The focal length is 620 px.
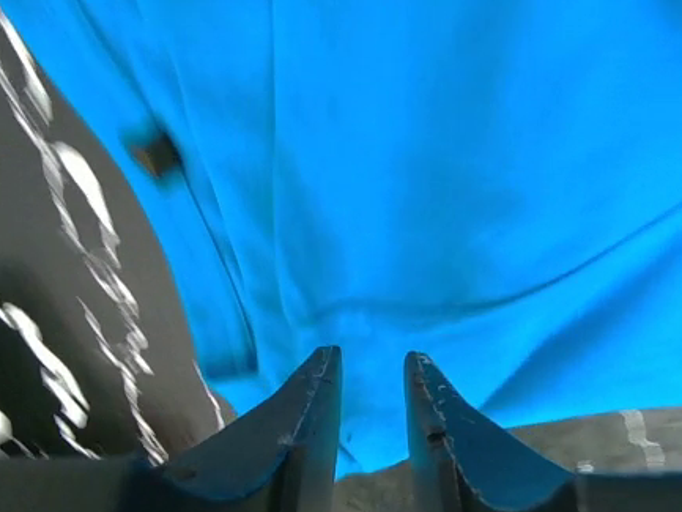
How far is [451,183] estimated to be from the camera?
0.596 ft

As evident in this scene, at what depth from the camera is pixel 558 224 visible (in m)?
0.173

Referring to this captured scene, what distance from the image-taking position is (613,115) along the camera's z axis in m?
0.161

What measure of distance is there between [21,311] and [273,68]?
146 mm

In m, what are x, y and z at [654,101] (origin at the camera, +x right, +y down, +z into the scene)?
(0.082, -0.040, 0.156)

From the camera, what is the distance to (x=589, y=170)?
167 mm

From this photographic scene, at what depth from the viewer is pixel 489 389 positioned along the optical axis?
196 millimetres

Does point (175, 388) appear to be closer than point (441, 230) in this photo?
No

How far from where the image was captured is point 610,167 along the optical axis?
6.50 inches

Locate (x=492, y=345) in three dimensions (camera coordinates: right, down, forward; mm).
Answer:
(48, 28, 191)

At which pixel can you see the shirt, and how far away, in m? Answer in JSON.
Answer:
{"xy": [503, 142], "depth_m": 0.173}

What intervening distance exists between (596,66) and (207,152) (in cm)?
11.8

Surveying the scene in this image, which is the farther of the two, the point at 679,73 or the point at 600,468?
the point at 600,468

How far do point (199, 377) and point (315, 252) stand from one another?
7.5cm

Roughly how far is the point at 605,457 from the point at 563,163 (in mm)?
108

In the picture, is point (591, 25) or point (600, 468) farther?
point (600, 468)

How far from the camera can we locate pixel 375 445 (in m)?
0.217

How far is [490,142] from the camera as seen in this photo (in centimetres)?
17.4
